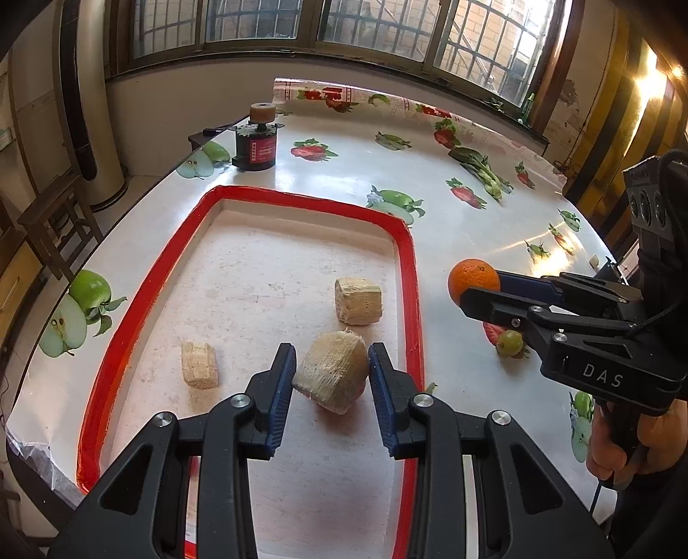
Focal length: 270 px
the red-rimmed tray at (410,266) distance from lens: 22.6 centimetres
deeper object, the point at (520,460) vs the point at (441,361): the point at (441,361)
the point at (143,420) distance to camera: 12.9 centimetres
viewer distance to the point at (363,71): 97.6 centimetres
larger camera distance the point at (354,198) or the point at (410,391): the point at (354,198)
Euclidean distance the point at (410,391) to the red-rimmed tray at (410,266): 15.9 centimetres
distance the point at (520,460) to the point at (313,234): 24.8 centimetres
